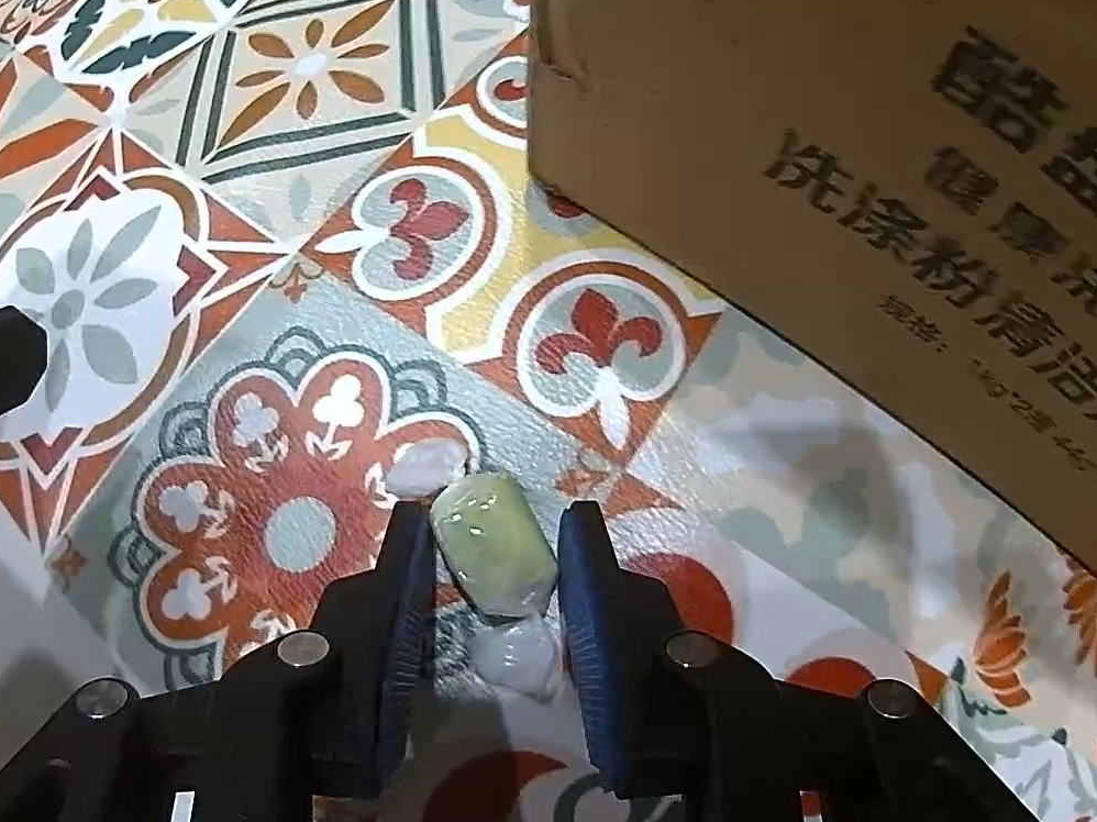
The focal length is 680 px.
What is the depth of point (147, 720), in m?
0.068
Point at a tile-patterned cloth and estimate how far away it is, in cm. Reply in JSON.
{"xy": [183, 90], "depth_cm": 18.6}
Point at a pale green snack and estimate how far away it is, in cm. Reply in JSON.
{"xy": [487, 532], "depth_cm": 12.2}
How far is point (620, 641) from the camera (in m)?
0.084
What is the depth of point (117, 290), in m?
0.156
